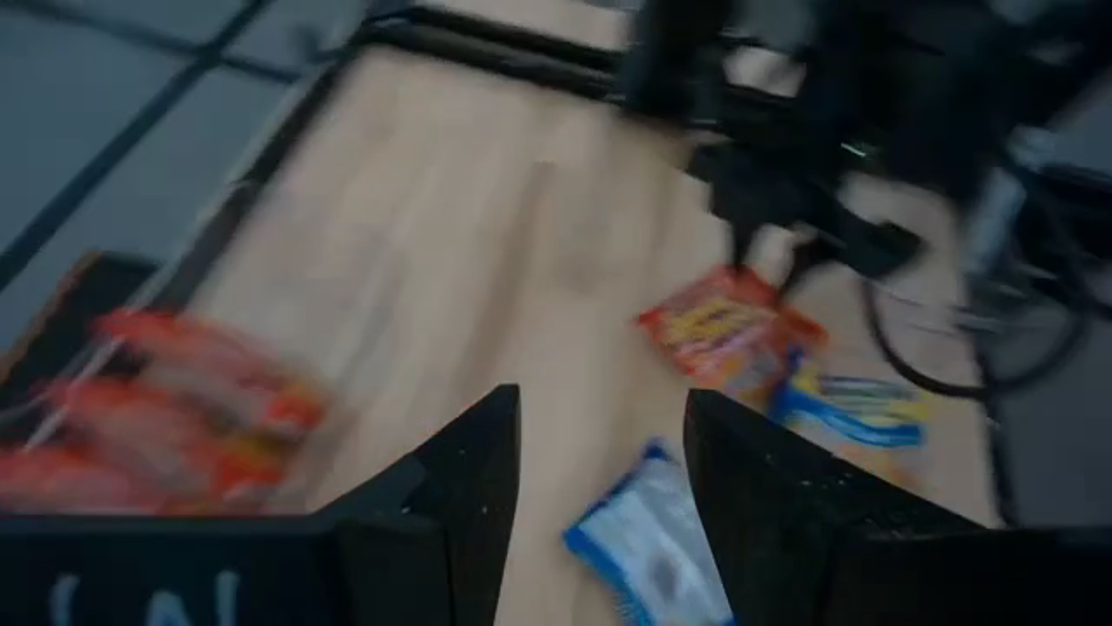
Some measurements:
How wide is the orange packet at pixel (716,327) from the gripper's point of view? Reply in plain English. -> That'd be about 122 mm.
how far away is the orange packet at pixel (716,327) from the blue-white Maruchan packet at pixel (635,538)
Reply in plain English. -> I get 210 mm.
Which one's further back, the orange packet at pixel (716,327) or the blue-white Maruchan packet at pixel (635,538)? Reply in plain English. -> The orange packet is the more distant one.
